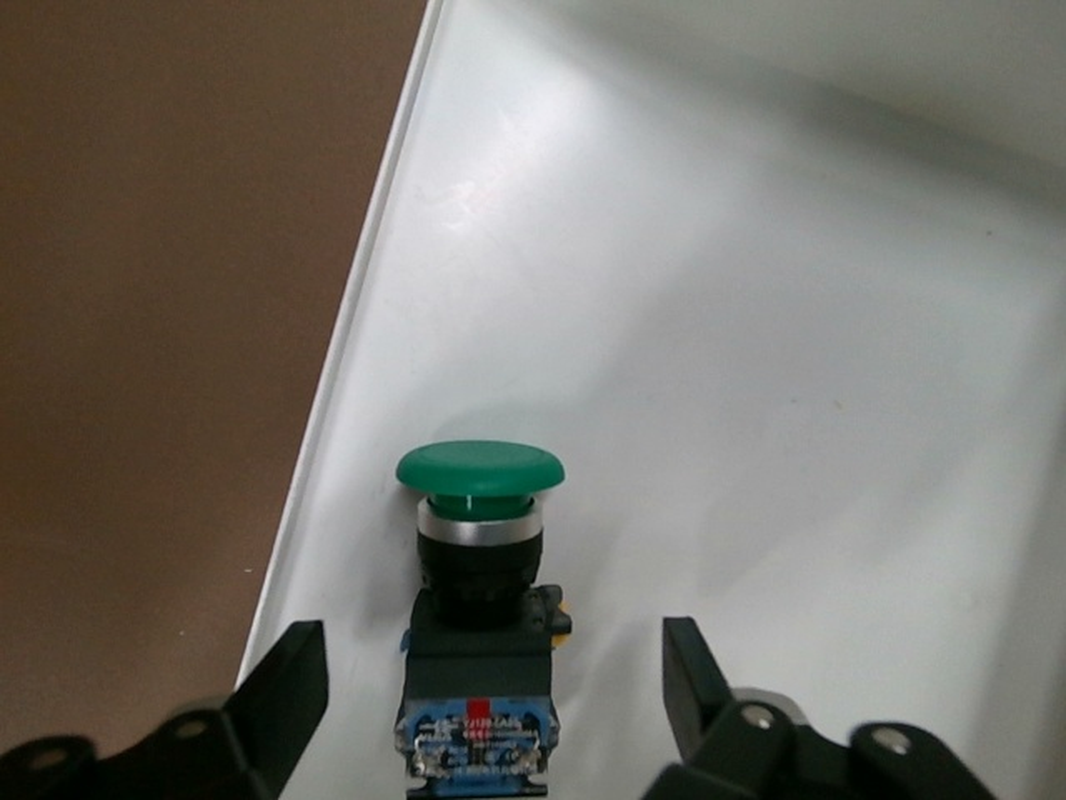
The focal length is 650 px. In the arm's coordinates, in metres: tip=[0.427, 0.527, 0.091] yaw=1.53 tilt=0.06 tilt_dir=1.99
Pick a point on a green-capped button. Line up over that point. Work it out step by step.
Green-capped button: at (472, 479)
Where the gripper would land: (494, 637)
Offset right in the picture ≈ -0.004 m
Offset up in the picture ≈ 0.046 m
Picture right, in the arm's axes = (cos(yaw), sin(yaw)) = (cos(1.53), sin(1.53)) = (0.041, 0.999)
Picture up, in the arm's axes = (-sin(yaw), cos(yaw)) = (-0.999, 0.041)
Move = offset right · picture right + offset up · picture up = -0.004 · (0.041, 0.999) + 0.046 · (-0.999, 0.041) = (-0.046, -0.002) m
New position = tip + move = (0.427, 0.527) + (-0.046, -0.002) = (0.381, 0.525) m
Length of the move = √((-0.046)² + (-0.002)²) = 0.046 m
Already lined up (within 0.02 m)? 0.046 ≥ 0.02, so no
